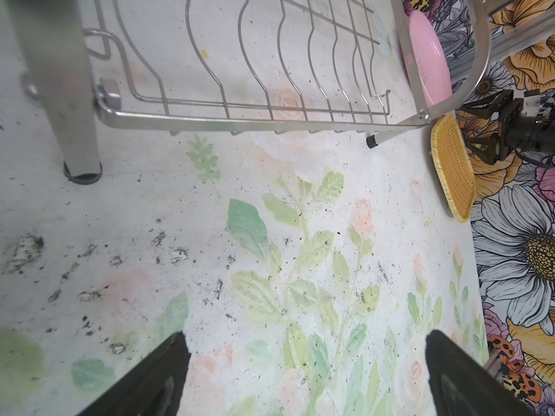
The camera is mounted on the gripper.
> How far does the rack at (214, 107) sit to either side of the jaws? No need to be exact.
Left by 74 mm.
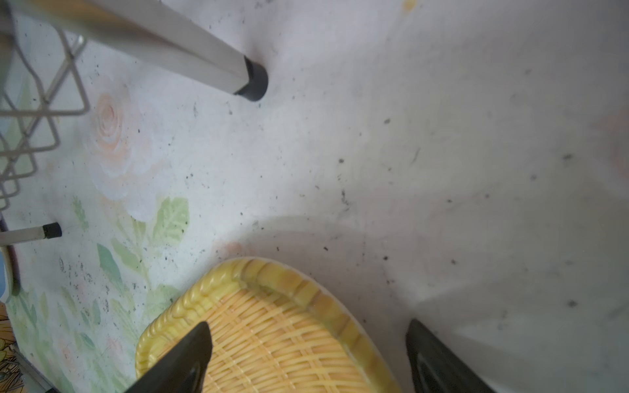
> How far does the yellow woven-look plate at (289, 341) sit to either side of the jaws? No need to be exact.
Left by 8 mm.
